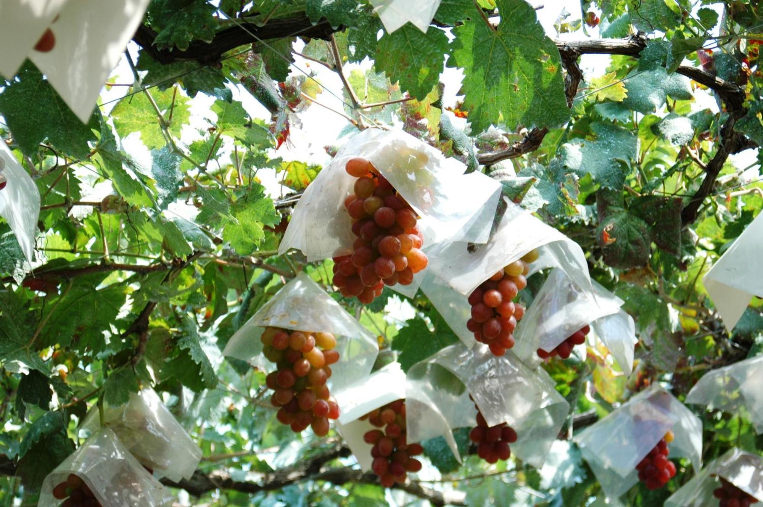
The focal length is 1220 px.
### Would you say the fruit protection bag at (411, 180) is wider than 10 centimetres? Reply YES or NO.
YES

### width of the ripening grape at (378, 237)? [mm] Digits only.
112

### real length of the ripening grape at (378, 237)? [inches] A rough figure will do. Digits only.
7

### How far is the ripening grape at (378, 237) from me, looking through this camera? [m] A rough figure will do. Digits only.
1.50

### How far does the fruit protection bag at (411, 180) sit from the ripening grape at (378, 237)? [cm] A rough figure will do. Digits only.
8

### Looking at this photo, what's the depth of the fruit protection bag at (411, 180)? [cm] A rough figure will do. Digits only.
152

